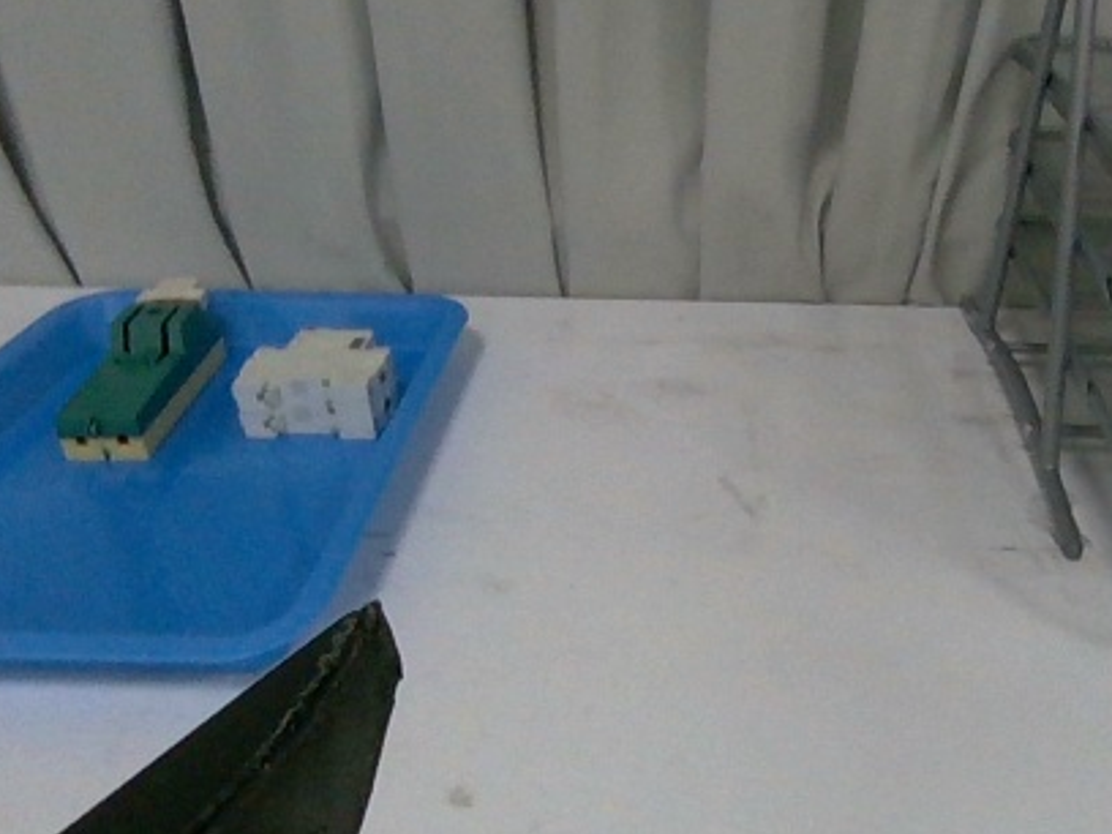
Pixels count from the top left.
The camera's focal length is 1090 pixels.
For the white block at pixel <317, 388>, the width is 8.6 centimetres.
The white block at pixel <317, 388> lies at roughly 58.8 centimetres from the camera.
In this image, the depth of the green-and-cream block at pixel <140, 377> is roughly 60.0 centimetres.
